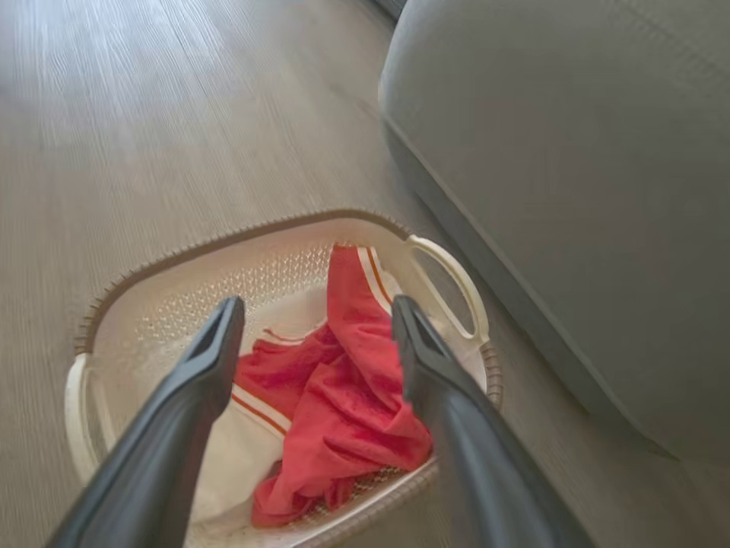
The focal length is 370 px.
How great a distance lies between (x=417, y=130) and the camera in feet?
1.531

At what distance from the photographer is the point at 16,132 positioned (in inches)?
19.67

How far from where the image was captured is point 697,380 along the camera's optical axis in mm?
306

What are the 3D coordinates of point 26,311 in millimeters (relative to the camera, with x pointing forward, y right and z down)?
(384, -388, 44)

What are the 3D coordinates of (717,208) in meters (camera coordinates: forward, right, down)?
(0.268, 0.242, -0.045)

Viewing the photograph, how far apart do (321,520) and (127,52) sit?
2.707ft

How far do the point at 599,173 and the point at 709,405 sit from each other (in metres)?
0.202

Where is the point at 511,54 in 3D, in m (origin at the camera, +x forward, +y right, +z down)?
(0.344, 0.134, -0.201)

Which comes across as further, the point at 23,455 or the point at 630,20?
the point at 23,455

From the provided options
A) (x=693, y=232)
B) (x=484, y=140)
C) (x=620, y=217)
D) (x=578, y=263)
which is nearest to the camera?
(x=693, y=232)

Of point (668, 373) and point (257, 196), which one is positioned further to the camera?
point (257, 196)

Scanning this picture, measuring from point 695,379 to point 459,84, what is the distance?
0.335 meters

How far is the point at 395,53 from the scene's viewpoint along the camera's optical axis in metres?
0.471

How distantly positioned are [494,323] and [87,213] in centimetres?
57.3

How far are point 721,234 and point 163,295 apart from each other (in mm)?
424

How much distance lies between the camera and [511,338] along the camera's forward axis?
0.523 m

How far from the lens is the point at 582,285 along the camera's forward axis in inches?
14.06

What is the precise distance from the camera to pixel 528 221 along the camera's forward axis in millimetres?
380

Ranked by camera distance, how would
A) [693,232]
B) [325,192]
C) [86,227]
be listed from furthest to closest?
[325,192]
[86,227]
[693,232]

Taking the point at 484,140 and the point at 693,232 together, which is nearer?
the point at 693,232

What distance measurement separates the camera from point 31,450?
324 millimetres

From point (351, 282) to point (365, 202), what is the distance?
0.248 metres

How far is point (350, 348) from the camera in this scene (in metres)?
0.325
